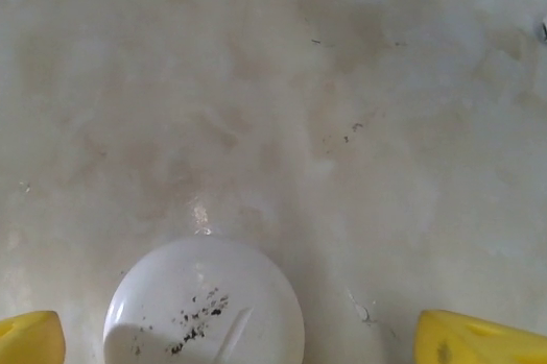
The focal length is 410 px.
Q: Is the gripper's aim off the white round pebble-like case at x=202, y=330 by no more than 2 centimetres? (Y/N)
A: Y.
